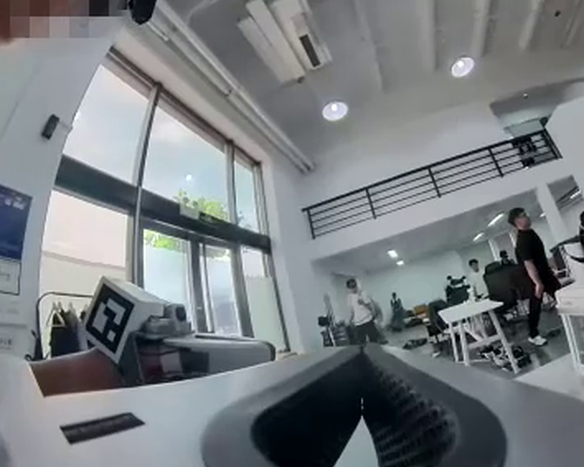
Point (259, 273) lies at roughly 4.53 m from the camera.
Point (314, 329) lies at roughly 4.59 m from the camera.
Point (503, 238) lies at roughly 5.57 m from the camera.
